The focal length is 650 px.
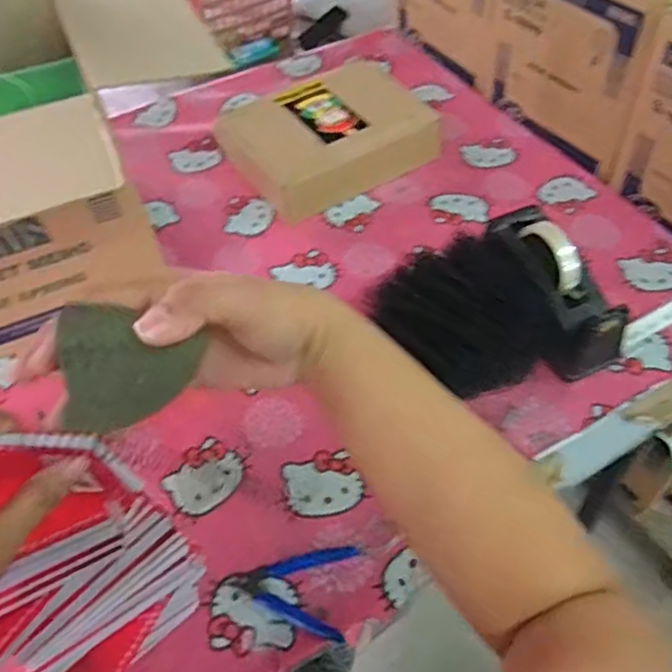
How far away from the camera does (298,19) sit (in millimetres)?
1865

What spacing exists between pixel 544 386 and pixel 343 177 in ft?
1.317

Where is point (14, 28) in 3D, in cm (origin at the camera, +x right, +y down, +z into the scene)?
(-39.7, -38.1, 82.5)

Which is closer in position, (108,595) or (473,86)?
(108,595)

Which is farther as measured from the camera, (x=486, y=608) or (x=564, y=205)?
(x=564, y=205)

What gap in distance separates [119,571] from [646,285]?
0.676 m

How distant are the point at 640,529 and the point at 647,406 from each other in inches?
25.55

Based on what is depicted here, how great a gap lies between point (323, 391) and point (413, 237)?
55.2cm

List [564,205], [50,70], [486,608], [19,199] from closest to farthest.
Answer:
1. [486,608]
2. [19,199]
3. [50,70]
4. [564,205]

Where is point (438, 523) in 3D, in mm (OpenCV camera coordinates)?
(60, 108, 370)

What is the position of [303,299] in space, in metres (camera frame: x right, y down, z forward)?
(-0.017, -0.019, 0.337)

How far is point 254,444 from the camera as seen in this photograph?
70.5 centimetres

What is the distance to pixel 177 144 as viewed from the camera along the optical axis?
41.57 inches

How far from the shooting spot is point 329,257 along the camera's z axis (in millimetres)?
869

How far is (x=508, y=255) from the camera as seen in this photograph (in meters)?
0.725

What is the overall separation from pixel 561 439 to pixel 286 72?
0.843m

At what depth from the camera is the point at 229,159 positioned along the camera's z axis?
1005 millimetres

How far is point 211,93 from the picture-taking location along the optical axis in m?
1.126

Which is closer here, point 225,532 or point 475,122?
point 225,532

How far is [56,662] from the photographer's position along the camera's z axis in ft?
1.622

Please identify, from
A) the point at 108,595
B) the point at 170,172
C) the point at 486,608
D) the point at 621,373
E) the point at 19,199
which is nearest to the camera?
the point at 486,608

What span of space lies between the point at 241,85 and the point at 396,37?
0.306 metres

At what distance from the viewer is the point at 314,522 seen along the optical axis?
2.123ft
